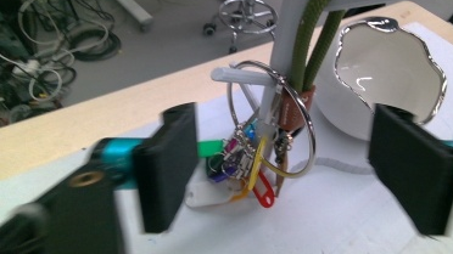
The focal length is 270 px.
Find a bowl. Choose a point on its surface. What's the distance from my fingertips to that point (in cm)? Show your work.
Where the fingertips would meet: pixel (280, 125), depth ≈ 11.4 cm
Bowl: pixel (380, 68), depth ≈ 31.3 cm
Ahead = object depth - fingertip depth = 31.3 - 11.4 = 19.9 cm
Right of the fingertips ≈ 13.6 cm
Down from the fingertips ≈ -5.5 cm
Total distance = √(ahead² + right² + down²) = √(19.9² + 13.6² + (-5.5)²) = 24.7 cm
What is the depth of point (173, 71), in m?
1.25
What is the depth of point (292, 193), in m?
0.26
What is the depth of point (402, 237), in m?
0.25
